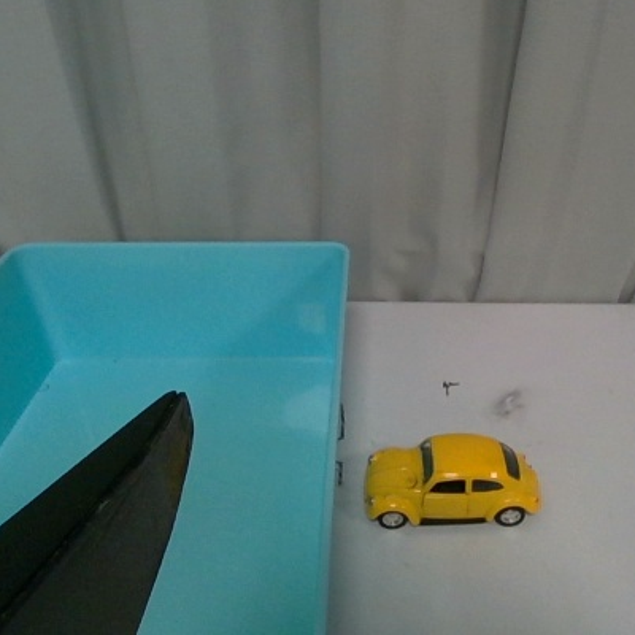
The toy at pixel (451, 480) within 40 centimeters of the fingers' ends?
yes
